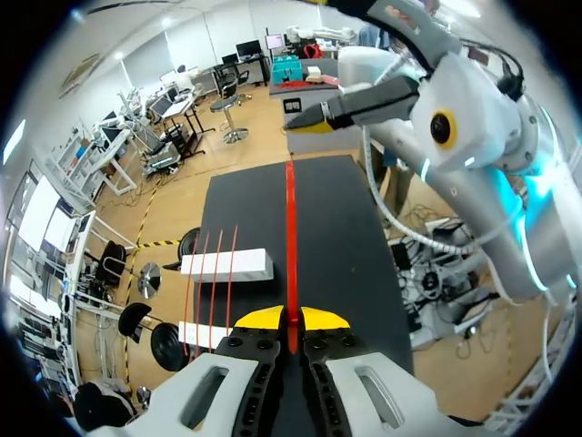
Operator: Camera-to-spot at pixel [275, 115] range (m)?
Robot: 2.61 meters.
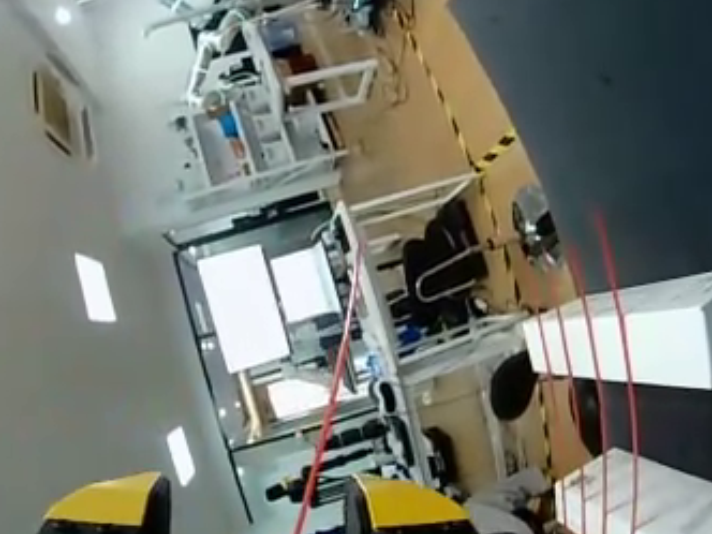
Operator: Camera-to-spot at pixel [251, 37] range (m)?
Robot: 2.95 meters.
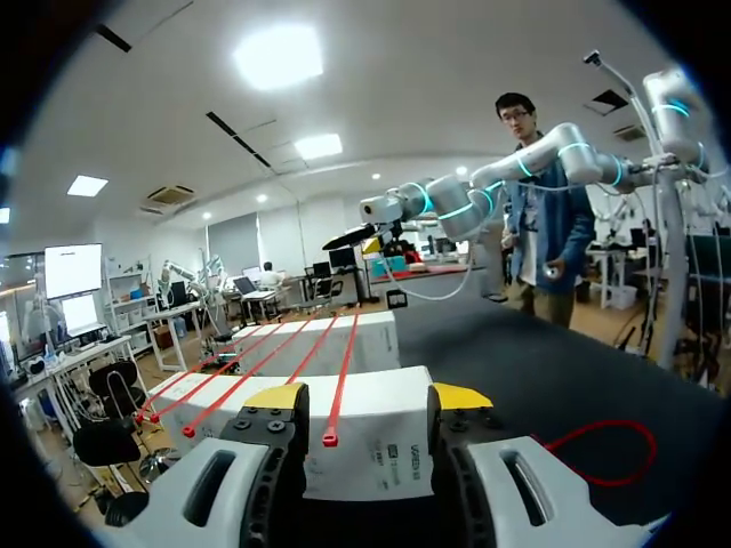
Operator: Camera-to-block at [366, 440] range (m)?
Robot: 0.14 meters.
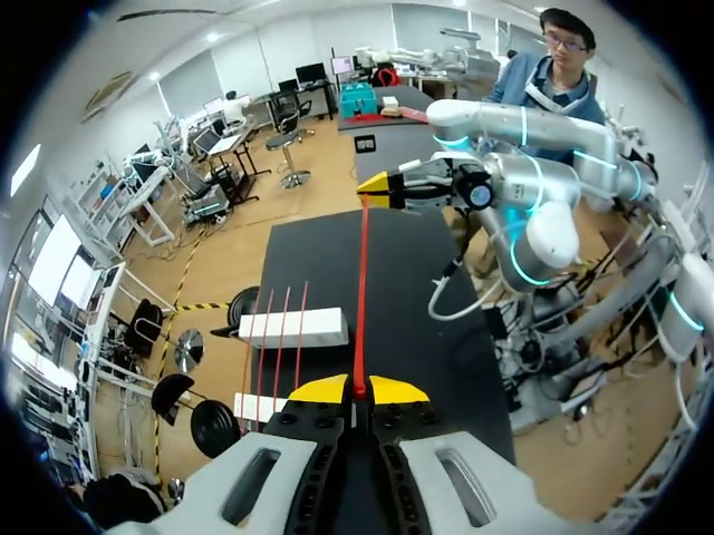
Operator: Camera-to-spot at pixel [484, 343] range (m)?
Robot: 0.57 meters.
